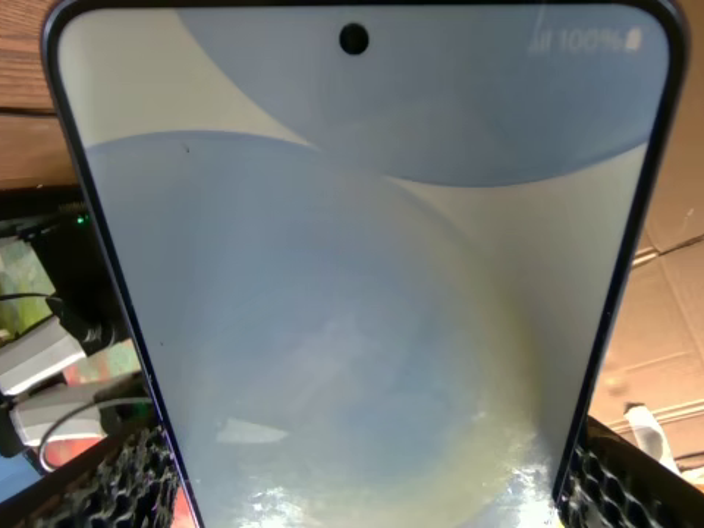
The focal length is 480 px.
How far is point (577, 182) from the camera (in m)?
0.06
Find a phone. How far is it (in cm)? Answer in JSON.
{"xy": [365, 163], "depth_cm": 6.3}
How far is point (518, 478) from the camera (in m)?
0.09
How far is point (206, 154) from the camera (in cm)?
6.3
